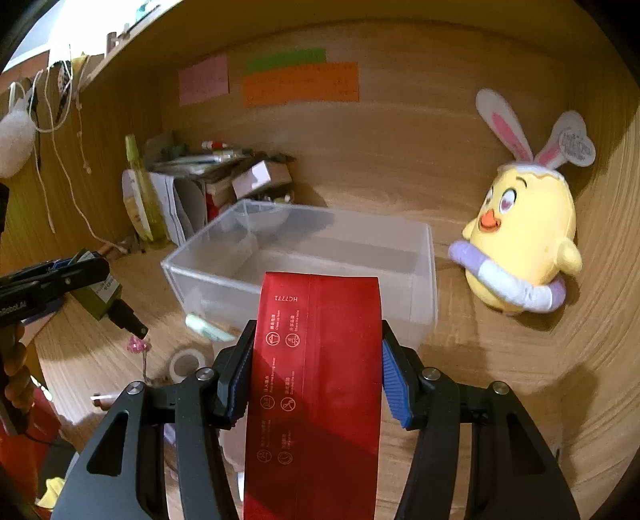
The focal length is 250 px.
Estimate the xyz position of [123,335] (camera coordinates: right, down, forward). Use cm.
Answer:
(-24.3, 8.9, 23.4)

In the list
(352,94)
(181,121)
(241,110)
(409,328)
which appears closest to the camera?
(409,328)

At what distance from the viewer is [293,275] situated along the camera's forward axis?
0.11 metres

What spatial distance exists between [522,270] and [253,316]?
261 millimetres

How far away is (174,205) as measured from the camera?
0.32 metres

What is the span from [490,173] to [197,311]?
42.6 cm

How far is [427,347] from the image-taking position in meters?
0.22

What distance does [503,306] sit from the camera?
0.21 metres

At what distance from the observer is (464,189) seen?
0.992ft

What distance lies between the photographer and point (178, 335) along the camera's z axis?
0.24 metres

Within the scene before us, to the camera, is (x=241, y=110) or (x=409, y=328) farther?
(x=241, y=110)

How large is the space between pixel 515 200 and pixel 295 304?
237mm

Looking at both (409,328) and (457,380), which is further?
(457,380)

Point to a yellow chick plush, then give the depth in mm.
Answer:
[524,241], 174 mm

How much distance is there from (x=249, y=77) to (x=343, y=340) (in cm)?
43.7

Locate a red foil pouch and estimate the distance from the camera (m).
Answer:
(315, 383), 0.087 m

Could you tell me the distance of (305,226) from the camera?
0.33 metres

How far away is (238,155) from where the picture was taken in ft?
1.15

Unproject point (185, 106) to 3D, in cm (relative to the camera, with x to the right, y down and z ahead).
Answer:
(-27.9, -34.2, 39.4)

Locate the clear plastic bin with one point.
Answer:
[303,256]
